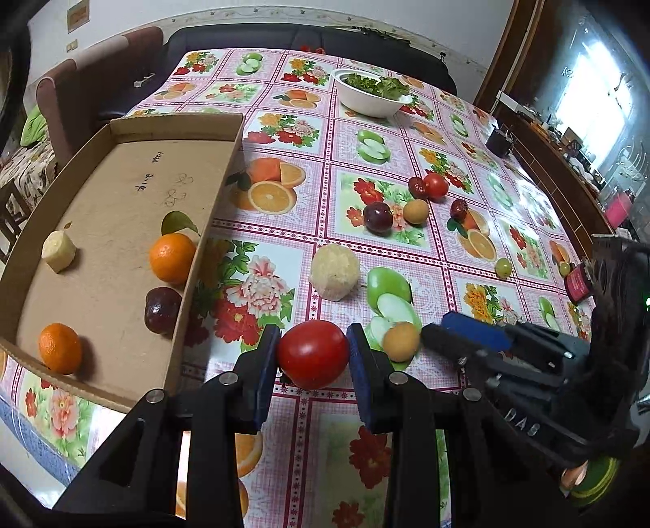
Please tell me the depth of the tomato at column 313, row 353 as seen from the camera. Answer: 10.0 cm
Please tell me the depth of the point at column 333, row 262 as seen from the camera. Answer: 16.2 cm
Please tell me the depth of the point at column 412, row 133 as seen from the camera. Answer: 36.3 cm
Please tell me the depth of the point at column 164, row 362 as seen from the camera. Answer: 12.9 cm
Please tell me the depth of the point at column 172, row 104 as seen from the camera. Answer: 30.8 cm
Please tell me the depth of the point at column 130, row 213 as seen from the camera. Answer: 18.4 cm
